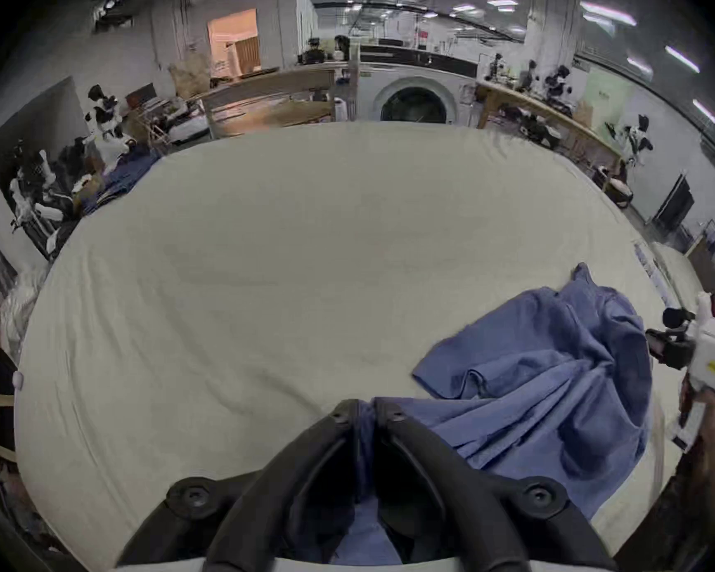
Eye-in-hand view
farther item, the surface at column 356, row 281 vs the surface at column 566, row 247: the surface at column 566, row 247
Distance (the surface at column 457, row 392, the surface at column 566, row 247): 358 mm
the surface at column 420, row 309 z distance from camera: 236 mm
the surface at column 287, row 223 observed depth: 312 mm
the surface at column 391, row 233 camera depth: 302 mm
